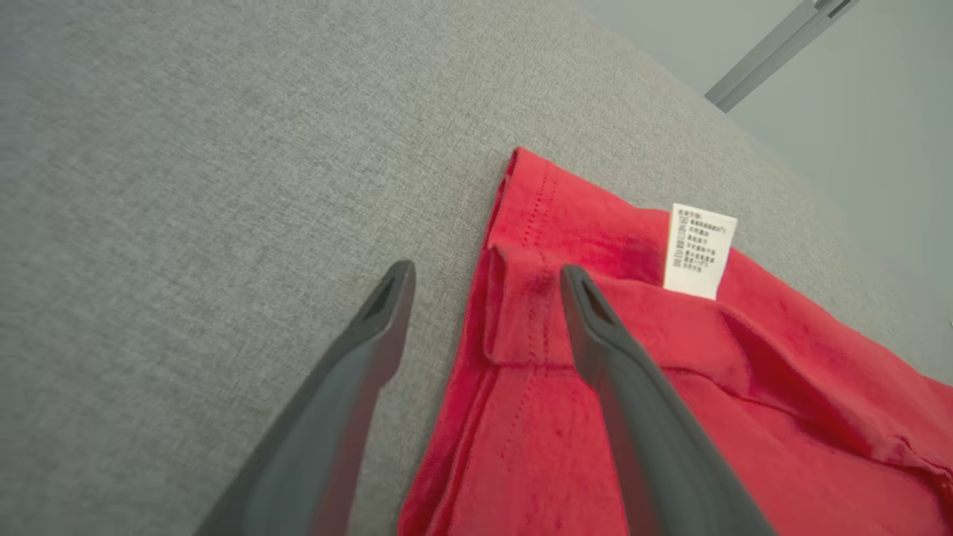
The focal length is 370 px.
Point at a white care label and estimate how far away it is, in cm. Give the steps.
Location: (699, 251)
Endpoints: (685, 293), (705, 210)
Apparent size = √((705 − 685)² + (293 − 210)²) = 85 px
True size ≈ 3.0 cm
Depth = focal length × true size ÷ apparent size = 370 × 3.0 ÷ 85 = 13.1 cm
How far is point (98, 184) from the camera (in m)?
0.096
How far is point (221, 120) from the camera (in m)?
0.117
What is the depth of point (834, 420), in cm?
15.9
